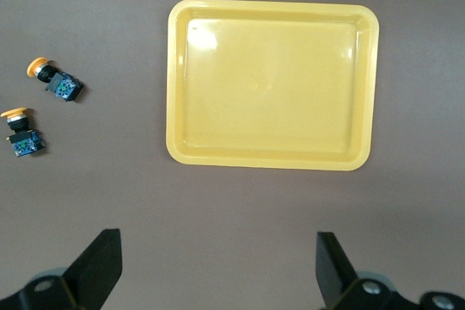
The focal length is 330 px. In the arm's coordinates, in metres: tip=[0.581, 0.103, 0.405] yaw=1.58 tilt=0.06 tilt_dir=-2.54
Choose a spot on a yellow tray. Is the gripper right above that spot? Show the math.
Yellow tray: pixel (271, 82)
Going straight down, the gripper lands at: (243, 137)
Gap right in the picture ≈ 0.048 m
Gap up in the picture ≈ 0.093 m
Picture right, in the arm's axes = (cos(yaw), sin(yaw)) = (cos(1.58), sin(1.58)) = (-0.009, 1.000)
Picture up, in the arm's axes = (-sin(yaw), cos(yaw)) = (-1.000, -0.009)
Move = gap right × picture right + gap up × picture up = 0.048 × (-0.009, 1.000) + 0.093 × (-1.000, -0.009) = (-0.093, 0.047) m
Target = tip + move = (0.581, 0.103) + (-0.093, 0.047) = (0.488, 0.150) m
Distance to move = √((-0.093)² + 0.047²) = 0.104 m
Lined up (within 0.02 m)? 0.104 ≥ 0.02, so no
